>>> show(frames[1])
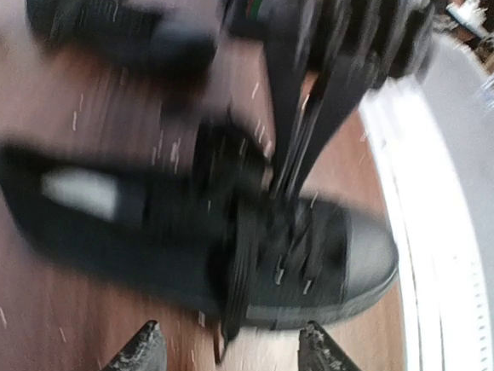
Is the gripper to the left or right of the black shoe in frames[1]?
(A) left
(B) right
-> B
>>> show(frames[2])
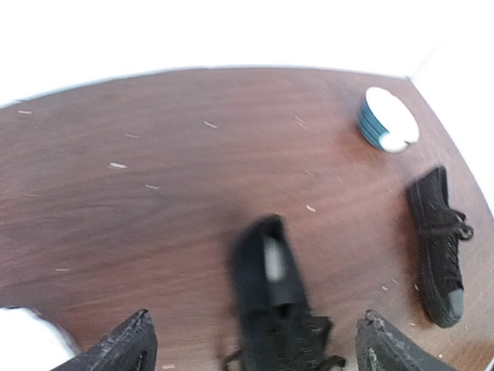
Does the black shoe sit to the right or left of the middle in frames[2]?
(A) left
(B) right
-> B
